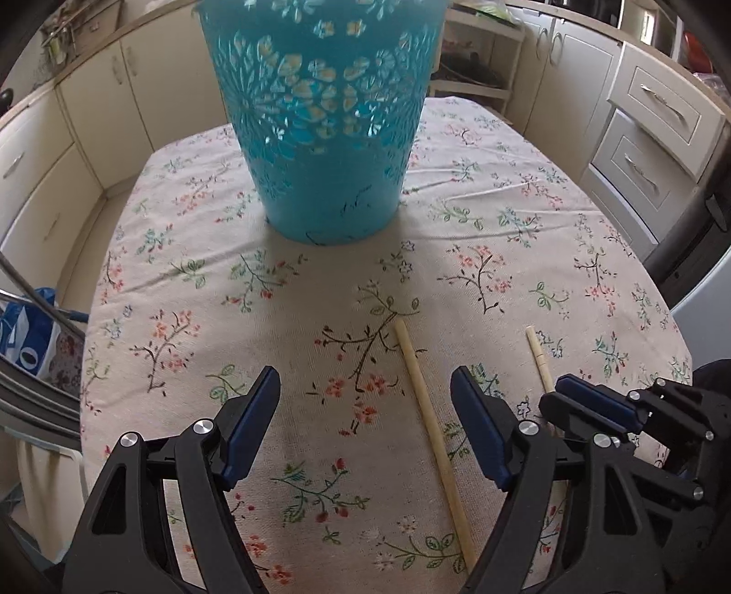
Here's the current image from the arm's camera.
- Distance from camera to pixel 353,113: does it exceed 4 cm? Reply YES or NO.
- YES.
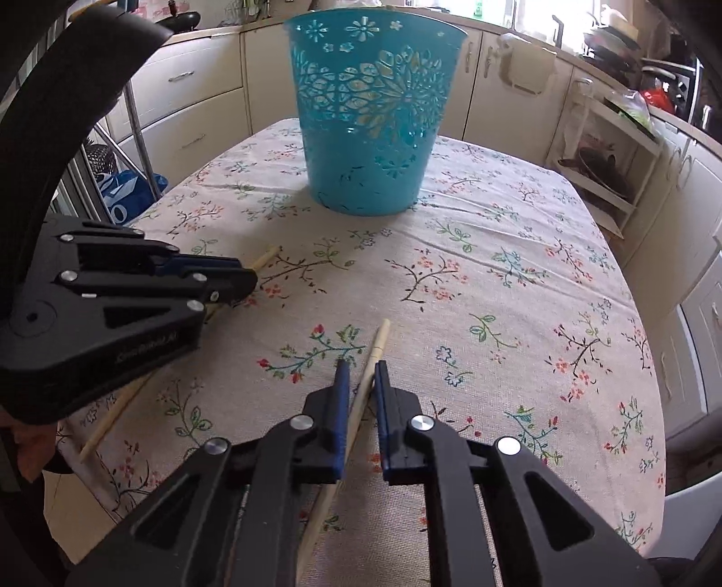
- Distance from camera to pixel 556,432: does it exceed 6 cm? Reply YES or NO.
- YES.
